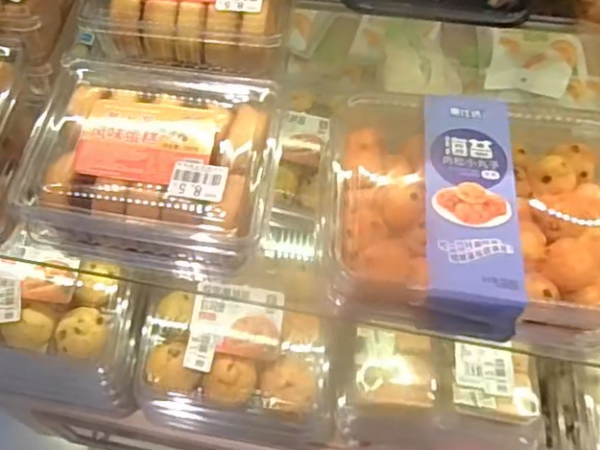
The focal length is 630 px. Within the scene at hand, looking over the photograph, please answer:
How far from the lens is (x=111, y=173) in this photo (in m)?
0.440

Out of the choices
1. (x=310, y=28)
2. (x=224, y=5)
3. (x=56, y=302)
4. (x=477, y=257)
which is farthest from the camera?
(x=310, y=28)

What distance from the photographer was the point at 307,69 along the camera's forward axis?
102.9 centimetres

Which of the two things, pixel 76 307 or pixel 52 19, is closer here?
pixel 52 19

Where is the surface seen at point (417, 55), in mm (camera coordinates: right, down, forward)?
(152, -228, 854)

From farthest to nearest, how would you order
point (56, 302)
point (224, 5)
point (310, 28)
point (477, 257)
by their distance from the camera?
point (310, 28), point (56, 302), point (224, 5), point (477, 257)

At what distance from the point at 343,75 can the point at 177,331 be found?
1.743 ft

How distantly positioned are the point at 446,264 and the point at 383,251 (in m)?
0.044

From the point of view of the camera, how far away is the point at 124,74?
19.15 inches

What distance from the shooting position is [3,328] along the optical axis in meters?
0.667

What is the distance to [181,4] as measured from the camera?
519mm

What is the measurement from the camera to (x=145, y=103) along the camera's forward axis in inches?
18.64

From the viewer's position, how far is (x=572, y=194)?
0.490 metres

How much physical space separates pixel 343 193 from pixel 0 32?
332mm

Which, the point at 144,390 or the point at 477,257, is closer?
the point at 477,257

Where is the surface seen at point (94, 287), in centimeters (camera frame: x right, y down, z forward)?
(-22.6, 6.9, 67.4)

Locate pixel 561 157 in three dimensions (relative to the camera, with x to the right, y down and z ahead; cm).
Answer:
(19.1, -5.3, 50.8)

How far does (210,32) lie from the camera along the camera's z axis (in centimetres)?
52.3

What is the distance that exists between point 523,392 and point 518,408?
0.020 m

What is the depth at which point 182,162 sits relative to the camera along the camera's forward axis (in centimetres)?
44.9

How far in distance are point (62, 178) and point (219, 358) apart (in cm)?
33.4

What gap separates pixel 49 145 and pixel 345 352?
0.431m

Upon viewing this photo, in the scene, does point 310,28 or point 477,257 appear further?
point 310,28
